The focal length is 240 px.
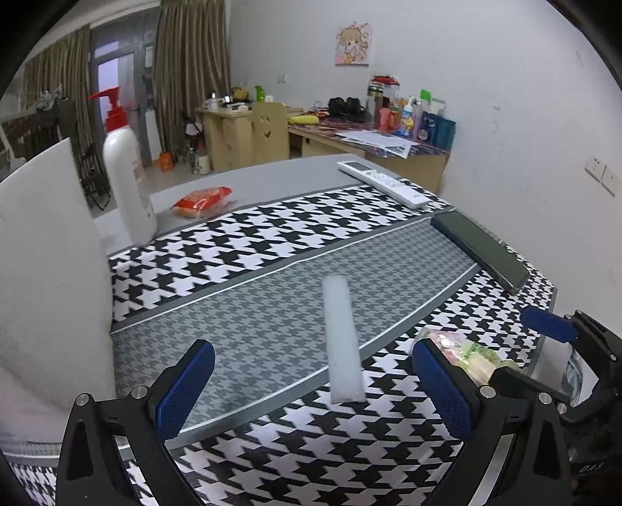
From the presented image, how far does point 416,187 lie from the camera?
1.316 ft

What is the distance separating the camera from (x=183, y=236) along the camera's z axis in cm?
24.8

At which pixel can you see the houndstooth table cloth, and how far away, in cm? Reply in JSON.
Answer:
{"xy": [271, 241], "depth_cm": 24.8}

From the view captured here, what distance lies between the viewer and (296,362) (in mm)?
153

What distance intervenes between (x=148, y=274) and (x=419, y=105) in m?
1.131

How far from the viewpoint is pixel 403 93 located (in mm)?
866

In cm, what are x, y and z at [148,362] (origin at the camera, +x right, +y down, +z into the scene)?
(-12.2, 6.8, 13.8)

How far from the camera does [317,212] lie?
29.7cm

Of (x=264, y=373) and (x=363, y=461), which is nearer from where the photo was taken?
(x=363, y=461)

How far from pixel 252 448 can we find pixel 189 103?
3650 millimetres

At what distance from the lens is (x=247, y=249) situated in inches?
9.32

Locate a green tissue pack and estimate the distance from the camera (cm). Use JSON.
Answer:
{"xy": [468, 352], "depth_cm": 12.3}

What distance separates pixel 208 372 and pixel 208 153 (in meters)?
2.706

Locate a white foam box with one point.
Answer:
[46,273]

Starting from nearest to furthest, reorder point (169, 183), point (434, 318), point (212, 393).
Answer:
point (212, 393), point (434, 318), point (169, 183)

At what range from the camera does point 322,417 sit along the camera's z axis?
0.126 metres

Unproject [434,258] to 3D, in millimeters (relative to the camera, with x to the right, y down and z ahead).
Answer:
(137, -15, 247)

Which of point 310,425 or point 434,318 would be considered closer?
point 310,425

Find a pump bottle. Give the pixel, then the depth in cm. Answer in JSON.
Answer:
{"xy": [126, 183], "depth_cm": 18.0}

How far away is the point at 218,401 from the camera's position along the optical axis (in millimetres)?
127

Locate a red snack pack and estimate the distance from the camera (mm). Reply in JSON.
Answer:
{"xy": [202, 200], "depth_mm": 267}

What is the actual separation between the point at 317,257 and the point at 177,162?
3.317 meters

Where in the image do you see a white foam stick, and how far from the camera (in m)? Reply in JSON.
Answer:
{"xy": [342, 338], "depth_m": 0.158}
